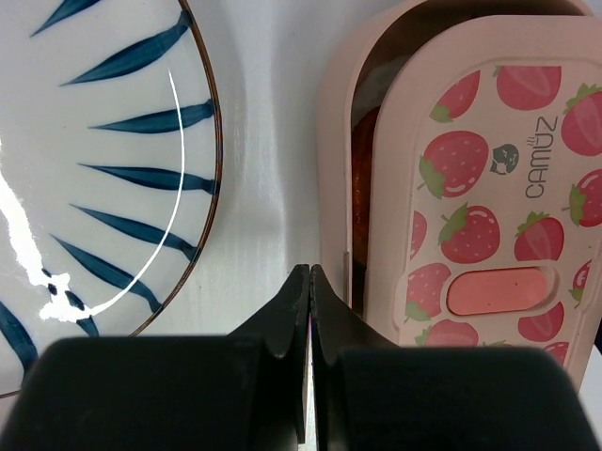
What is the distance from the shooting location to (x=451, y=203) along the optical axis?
0.12 metres

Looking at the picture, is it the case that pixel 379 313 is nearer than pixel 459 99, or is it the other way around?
pixel 459 99

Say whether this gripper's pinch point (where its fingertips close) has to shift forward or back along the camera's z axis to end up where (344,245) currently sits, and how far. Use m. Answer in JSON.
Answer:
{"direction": "back", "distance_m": 0.020}

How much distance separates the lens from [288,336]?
3.12 inches

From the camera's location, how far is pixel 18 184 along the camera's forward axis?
130 millimetres

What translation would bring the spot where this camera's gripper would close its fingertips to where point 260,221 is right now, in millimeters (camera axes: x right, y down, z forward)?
(-21, -21, 14)

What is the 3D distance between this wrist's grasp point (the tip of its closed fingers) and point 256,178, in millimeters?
45

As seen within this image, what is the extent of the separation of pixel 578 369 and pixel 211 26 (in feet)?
0.68

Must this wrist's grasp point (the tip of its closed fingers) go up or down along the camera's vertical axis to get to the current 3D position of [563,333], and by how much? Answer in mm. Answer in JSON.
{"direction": "down", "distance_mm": 25}

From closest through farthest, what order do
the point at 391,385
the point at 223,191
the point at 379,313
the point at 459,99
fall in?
1. the point at 391,385
2. the point at 459,99
3. the point at 379,313
4. the point at 223,191

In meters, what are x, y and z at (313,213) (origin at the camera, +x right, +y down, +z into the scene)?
(0.004, -0.006, 0.168)

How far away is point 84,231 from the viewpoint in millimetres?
141

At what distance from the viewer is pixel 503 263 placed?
0.440ft

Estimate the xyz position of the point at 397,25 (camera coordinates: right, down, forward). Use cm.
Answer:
(3.4, -7.5, 13.7)

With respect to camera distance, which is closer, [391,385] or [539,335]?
[391,385]

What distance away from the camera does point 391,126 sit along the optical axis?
0.355 feet

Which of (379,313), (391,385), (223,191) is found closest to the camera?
(391,385)

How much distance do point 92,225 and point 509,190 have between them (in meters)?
0.15

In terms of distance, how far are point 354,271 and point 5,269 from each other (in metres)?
0.13

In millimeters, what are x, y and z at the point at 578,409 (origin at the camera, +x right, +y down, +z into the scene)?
(23, 16, 31)

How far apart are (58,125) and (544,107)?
0.530 feet

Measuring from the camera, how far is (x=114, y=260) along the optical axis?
147 mm

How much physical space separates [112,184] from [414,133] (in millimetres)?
109

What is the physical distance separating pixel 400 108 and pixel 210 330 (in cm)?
13.2

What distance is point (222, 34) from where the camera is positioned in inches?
5.26

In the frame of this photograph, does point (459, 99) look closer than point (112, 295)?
Yes

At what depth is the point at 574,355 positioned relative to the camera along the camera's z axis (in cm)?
15.6
